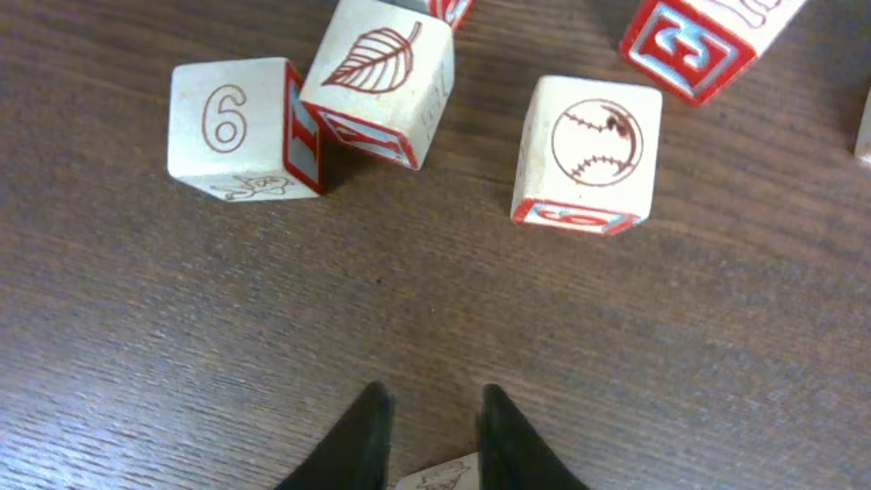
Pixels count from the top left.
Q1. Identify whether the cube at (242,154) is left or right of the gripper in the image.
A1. It's left for the cube at (242,154).

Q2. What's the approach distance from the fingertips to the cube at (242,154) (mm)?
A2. It's 38mm.

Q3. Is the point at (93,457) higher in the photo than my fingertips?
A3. No.

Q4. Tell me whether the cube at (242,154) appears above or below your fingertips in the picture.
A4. The cube at (242,154) appears above the fingertips in the picture.

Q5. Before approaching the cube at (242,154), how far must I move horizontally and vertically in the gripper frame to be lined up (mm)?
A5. It's 48mm left and 45mm up.

